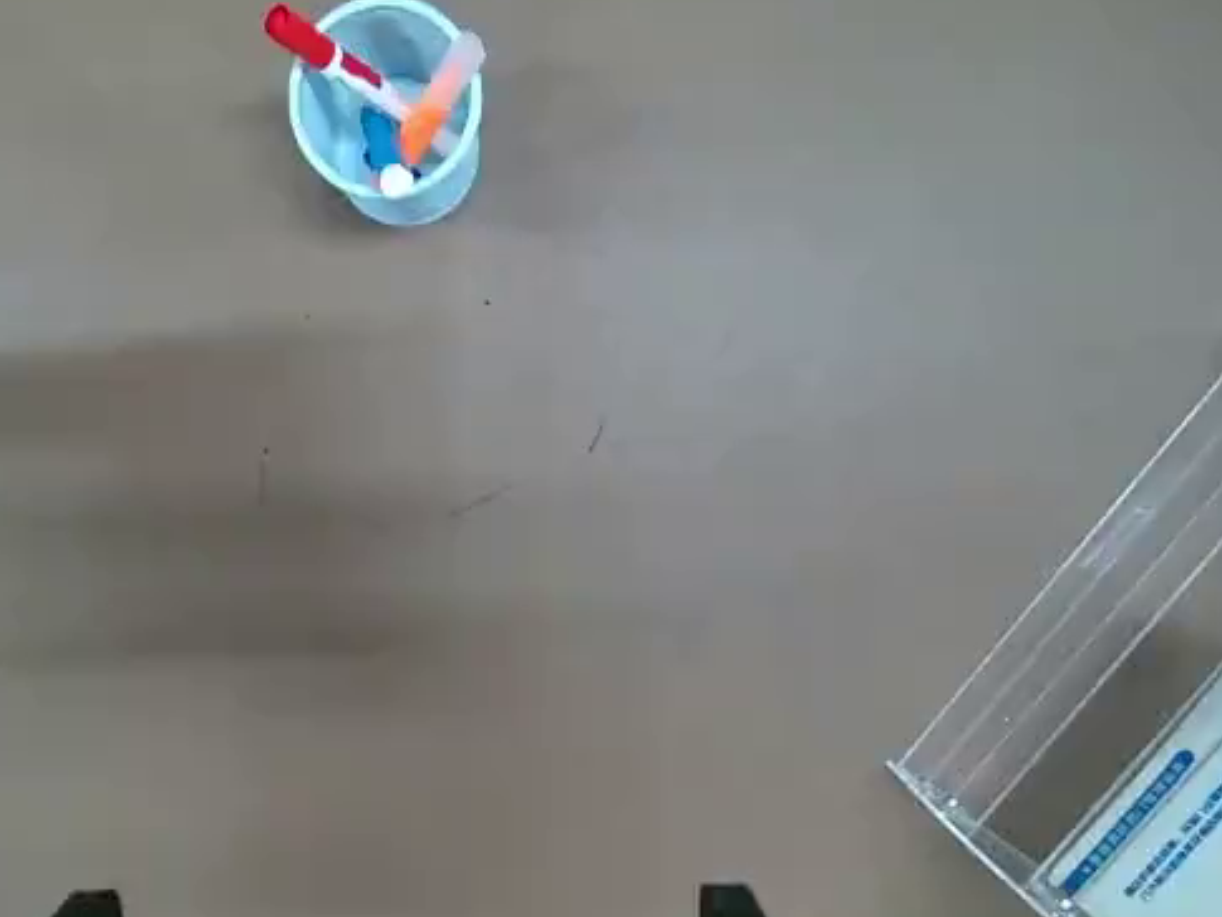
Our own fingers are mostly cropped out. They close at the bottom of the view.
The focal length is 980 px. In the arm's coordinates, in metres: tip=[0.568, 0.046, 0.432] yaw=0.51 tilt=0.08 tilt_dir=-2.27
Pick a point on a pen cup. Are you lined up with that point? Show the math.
Pen cup: at (386, 107)
Where the gripper would land: (516, 539)
Offset right in the image ≈ -0.060 m
Offset up in the image ≈ 0.223 m
Image right, in the arm's axes = (cos(yaw), sin(yaw)) = (cos(0.51), sin(0.51)) = (0.873, 0.488)
Image up, in the arm's axes = (-sin(yaw), cos(yaw)) = (-0.488, 0.873)
Move = offset right · image right + offset up · image up = -0.060 · (0.873, 0.488) + 0.223 · (-0.488, 0.873) = (-0.161, 0.165) m
Target = tip + move = (0.568, 0.046) + (-0.161, 0.165) = (0.407, 0.211) m
Distance to move = √((-0.161)² + 0.165²) = 0.231 m
Lined up (within 0.02 m)? 0.231 ≥ 0.02, so no
